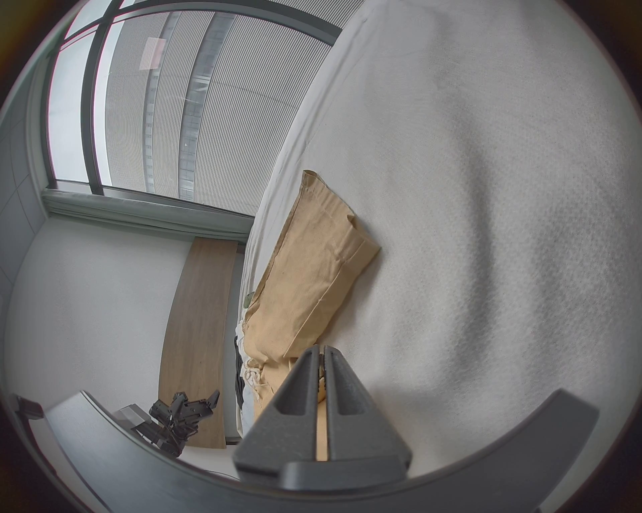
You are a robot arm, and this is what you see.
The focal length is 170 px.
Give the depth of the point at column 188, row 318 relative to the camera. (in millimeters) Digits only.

925

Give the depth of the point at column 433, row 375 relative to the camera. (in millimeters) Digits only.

64

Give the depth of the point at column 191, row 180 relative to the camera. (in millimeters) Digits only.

1052

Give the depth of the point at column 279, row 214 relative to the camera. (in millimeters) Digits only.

447

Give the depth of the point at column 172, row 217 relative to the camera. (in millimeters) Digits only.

1057

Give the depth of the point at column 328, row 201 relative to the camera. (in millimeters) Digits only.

201

